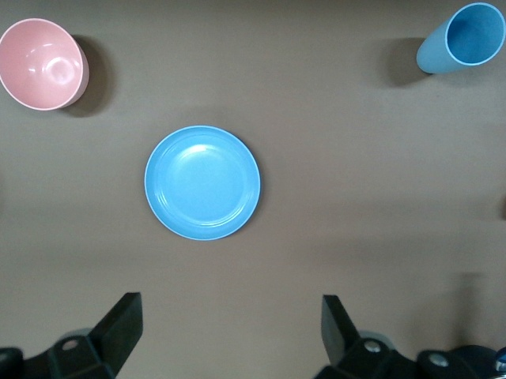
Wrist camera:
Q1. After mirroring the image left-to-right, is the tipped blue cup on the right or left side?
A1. left

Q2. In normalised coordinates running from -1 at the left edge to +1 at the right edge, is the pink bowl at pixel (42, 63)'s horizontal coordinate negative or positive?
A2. negative

